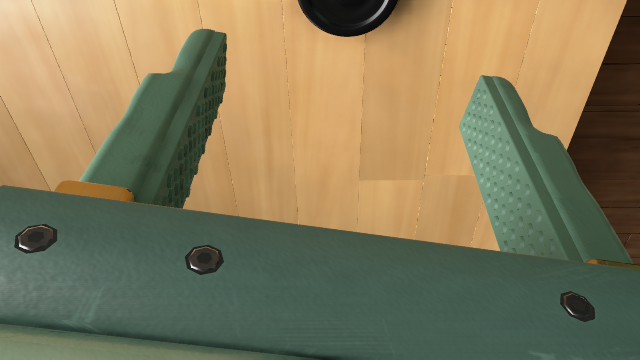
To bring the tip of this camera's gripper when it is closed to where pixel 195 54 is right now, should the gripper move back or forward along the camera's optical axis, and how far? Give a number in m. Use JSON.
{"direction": "back", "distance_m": 0.024}

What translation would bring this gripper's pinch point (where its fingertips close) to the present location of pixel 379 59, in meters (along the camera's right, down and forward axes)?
(0.022, -0.034, 0.105)

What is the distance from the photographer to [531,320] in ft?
0.202

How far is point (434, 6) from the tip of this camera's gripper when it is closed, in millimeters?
113

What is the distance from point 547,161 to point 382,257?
0.221ft

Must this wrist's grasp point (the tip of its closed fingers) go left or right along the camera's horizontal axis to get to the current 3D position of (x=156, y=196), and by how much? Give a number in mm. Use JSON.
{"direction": "left", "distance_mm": 39}

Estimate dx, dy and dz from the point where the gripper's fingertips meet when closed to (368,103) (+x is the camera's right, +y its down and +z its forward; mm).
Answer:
(18, -13, 124)

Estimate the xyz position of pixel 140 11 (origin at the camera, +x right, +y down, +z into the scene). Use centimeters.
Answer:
(-9.1, -8.5, 24.1)

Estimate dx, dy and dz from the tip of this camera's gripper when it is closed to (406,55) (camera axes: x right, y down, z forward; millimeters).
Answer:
(37, -35, 103)

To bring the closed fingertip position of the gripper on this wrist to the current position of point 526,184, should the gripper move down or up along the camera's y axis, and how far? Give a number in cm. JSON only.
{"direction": "down", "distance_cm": 3.2}

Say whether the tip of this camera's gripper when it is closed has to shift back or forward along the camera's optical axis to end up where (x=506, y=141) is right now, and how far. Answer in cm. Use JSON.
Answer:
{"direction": "back", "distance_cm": 2.8}

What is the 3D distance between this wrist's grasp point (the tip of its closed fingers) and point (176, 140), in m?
0.068

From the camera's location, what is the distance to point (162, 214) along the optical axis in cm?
6.5

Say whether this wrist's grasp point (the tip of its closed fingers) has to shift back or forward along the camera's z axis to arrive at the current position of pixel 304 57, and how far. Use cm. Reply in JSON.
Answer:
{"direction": "forward", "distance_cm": 10.6}

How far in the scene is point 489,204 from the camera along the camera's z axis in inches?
5.00

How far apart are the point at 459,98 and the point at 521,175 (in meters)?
0.166

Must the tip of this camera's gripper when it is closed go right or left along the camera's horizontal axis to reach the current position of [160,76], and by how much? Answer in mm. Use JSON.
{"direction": "left", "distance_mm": 48}

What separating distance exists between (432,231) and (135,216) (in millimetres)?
299

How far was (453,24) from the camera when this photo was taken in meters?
0.241

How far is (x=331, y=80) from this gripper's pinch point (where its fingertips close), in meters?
0.117
